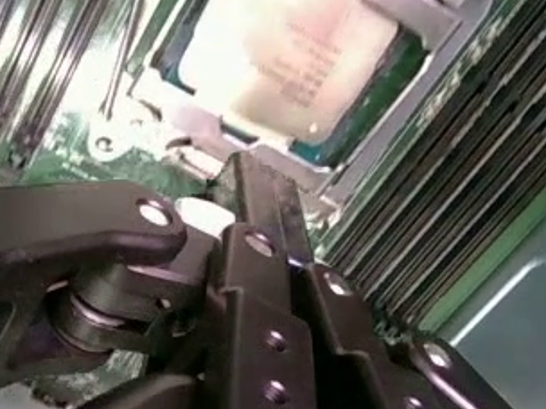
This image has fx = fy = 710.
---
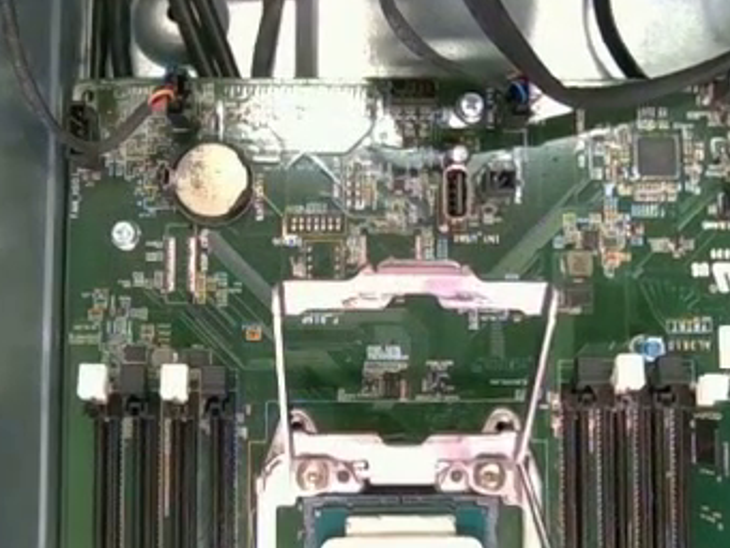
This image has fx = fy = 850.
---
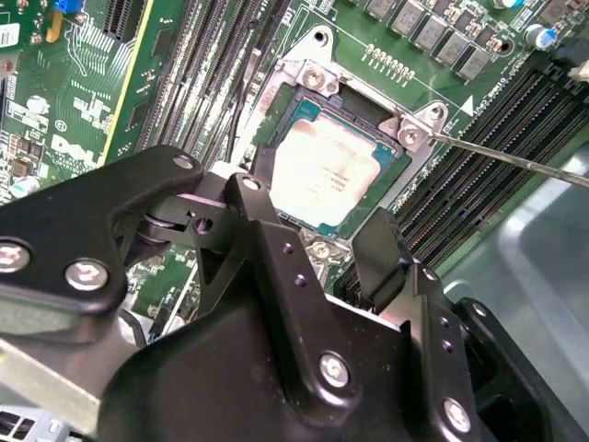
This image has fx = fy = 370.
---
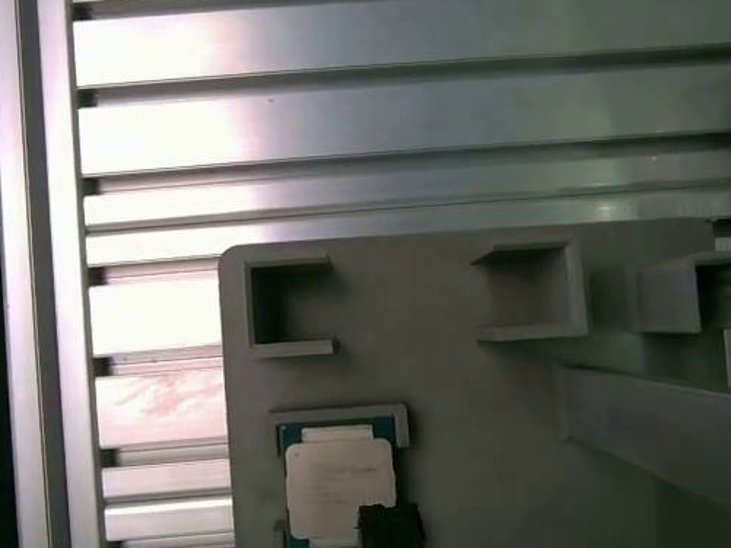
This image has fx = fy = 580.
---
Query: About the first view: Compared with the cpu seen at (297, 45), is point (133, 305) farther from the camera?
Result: No
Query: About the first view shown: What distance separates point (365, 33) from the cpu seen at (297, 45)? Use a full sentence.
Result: From point (365, 33) to the cpu seen at (297, 45) it is 1.7 centimetres.
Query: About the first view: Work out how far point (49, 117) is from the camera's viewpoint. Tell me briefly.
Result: The camera is separated from point (49, 117) by 18.9 centimetres.
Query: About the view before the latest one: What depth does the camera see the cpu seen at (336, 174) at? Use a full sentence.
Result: The camera sees the cpu seen at (336, 174) at a depth of 16.1 centimetres.
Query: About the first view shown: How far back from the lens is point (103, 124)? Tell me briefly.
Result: The z-distance from the camera to point (103, 124) is 19.1 centimetres.
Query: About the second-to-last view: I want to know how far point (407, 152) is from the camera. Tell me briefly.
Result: Point (407, 152) appears at a camera distance of 16.0 centimetres.
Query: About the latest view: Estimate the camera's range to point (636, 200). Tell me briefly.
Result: In camera coordinates, point (636, 200) has a depth of 26.4 centimetres.
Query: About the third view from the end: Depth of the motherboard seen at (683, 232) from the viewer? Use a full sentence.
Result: The motherboard seen at (683, 232) lies at roughly 23.8 centimetres from the camera.
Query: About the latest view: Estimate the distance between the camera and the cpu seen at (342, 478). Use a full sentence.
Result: The camera depth at the cpu seen at (342, 478) is 22.6 centimetres.
